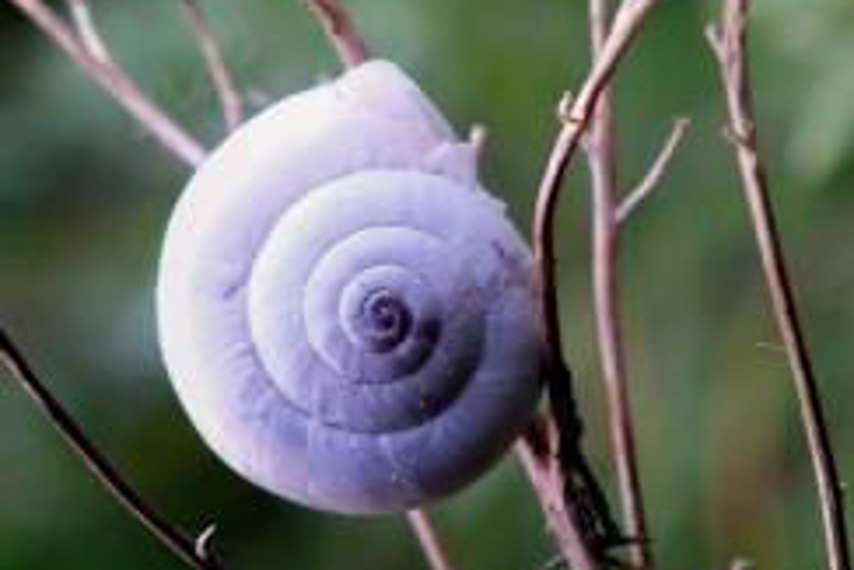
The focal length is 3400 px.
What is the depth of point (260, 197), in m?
0.115
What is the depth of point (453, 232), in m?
0.115
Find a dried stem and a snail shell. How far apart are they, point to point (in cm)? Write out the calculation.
Dried stem: at (610, 190), depth ≈ 12.6 cm
Snail shell: at (348, 302), depth ≈ 11.2 cm
Offset across the image ≈ 0.9 cm
Depth offset = 12.6 − 11.2 = 1.4 cm
Distance = √(offset across the image² + depth offset²) = √(0.9² + 1.4²) = 1.7 cm
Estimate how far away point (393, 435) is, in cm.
11.5
